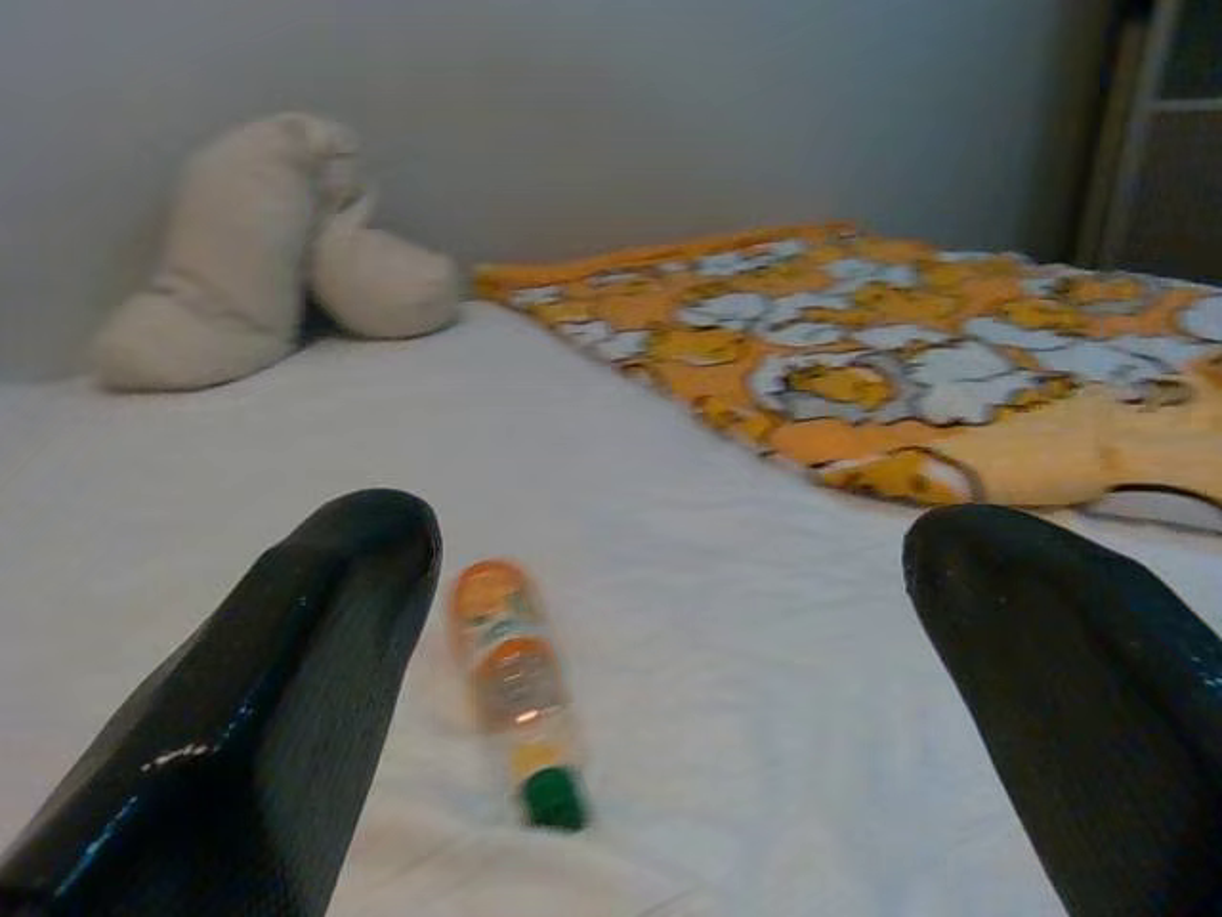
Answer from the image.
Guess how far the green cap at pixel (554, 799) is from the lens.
0.367 meters
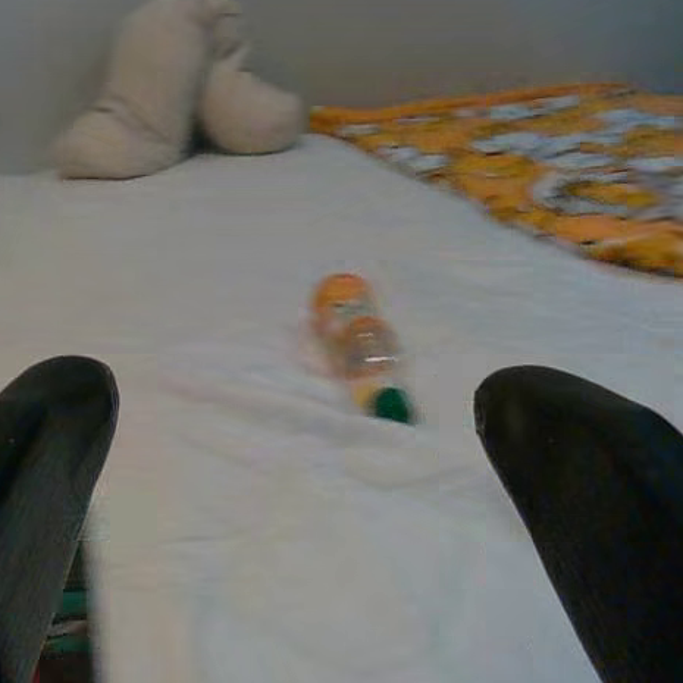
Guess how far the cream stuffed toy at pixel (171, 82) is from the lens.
1.086 meters
